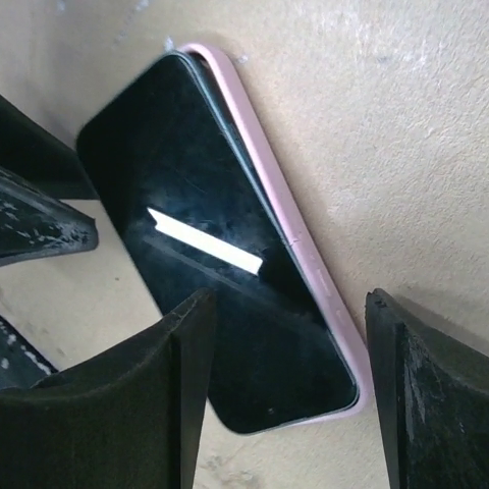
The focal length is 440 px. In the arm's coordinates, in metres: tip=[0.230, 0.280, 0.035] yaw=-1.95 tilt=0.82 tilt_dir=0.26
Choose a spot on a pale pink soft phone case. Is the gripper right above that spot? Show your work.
Pale pink soft phone case: pixel (345, 333)
Spot straight below the gripper: (305, 288)
Gap right in the picture ≈ 0.014 m
Gap up in the picture ≈ -0.016 m
Picture right, in the arm's axes = (cos(yaw), sin(yaw)) = (cos(-1.95), sin(-1.95)) = (-0.370, -0.929)
Picture up, in the arm's axes = (-sin(yaw), cos(yaw)) = (0.929, -0.370)
Move = gap right × picture right + gap up × picture up = 0.014 × (-0.370, -0.929) + (-0.016) × (0.929, -0.370) = (-0.020, -0.007) m
Target = tip + move = (0.230, 0.280) + (-0.020, -0.007) = (0.210, 0.273) m
Length of the move = √((-0.020)² + (-0.007)²) = 0.021 m
Lined up (within 0.02 m)? 0.021 ≥ 0.02, so no
